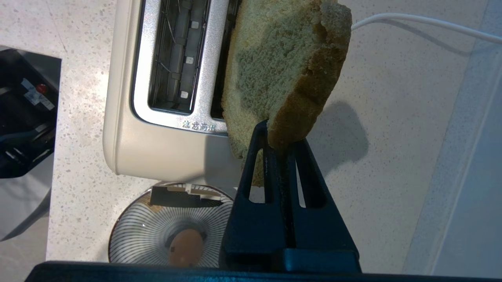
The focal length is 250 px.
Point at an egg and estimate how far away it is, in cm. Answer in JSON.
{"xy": [186, 248], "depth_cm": 33.4}
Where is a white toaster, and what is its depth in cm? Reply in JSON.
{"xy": [157, 152], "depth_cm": 17.3}
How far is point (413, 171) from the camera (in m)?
0.445
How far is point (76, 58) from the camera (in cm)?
29.0
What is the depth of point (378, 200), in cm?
44.0
